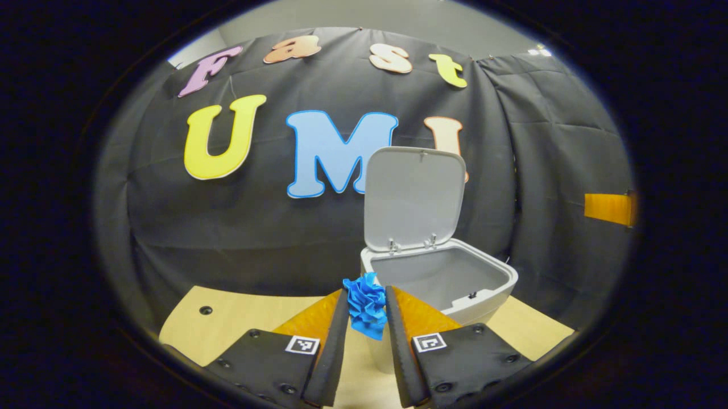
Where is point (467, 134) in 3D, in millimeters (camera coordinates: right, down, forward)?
(536, -426, 746)

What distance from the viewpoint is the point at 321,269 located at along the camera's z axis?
66.3 centimetres

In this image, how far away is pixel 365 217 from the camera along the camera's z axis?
33.9 centimetres

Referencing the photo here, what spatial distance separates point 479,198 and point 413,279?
0.652 metres

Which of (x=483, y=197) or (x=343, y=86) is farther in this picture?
(x=483, y=197)

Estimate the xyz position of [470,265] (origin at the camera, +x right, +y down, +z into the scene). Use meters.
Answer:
(0.228, 0.137, 0.322)

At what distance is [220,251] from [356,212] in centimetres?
58.5

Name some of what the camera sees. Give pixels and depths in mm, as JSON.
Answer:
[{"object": "wooden counter", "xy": [244, 318], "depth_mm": 390}, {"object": "blue crumpled paper", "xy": [364, 303], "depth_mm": 127}, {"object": "grey desktop garbage bin", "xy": [483, 292], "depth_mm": 183}]

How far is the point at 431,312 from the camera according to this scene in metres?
0.088

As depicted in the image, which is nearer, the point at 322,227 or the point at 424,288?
the point at 424,288

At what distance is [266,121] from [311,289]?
774mm

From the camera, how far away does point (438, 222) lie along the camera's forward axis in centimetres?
37.6

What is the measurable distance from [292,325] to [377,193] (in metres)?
0.284

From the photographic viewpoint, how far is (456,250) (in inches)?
14.81

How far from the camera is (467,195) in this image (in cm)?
77.3

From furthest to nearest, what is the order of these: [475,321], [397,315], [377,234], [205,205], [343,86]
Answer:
[343,86] > [205,205] > [377,234] > [475,321] > [397,315]

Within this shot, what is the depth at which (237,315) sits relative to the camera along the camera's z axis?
39.3cm

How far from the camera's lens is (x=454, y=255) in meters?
0.379
